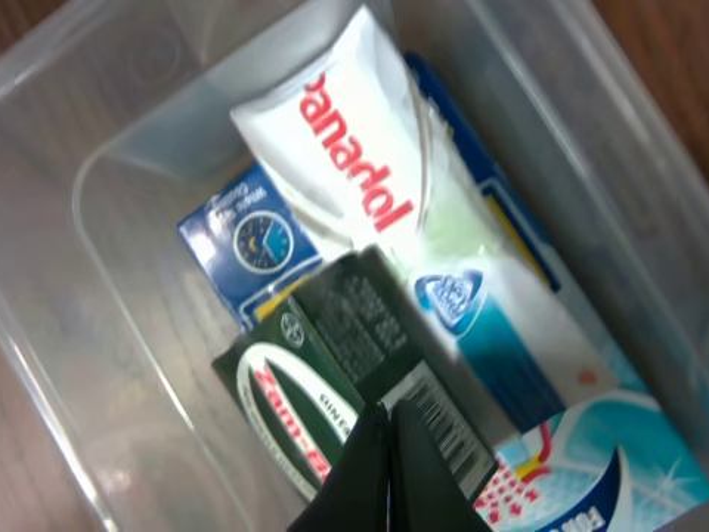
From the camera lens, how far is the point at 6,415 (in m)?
0.22

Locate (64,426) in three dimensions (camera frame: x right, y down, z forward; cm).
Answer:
(-12.4, 6.9, 21.4)

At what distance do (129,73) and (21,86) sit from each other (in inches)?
1.93

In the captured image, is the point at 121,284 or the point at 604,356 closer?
the point at 604,356

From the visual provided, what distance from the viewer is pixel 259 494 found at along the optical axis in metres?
0.20

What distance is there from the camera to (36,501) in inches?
8.65

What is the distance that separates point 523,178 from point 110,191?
166 mm

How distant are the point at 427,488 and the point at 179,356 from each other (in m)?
0.16

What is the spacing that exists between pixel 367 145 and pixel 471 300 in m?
0.05

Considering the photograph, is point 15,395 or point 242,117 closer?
point 242,117

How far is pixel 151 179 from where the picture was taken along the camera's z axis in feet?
0.66

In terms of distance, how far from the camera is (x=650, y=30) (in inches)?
6.41

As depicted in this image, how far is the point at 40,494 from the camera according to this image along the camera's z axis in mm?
219

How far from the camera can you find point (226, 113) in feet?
0.63

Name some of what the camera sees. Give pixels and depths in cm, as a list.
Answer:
- dark green box [327, 348]: 11.9 cm
- teal-and-white box [587, 442]: 12.4 cm
- small blue box [253, 243]: 13.8 cm

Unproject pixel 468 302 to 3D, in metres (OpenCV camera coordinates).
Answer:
(0.029, 0.009, 0.119)

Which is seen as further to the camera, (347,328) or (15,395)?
(15,395)

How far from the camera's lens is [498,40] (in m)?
0.17
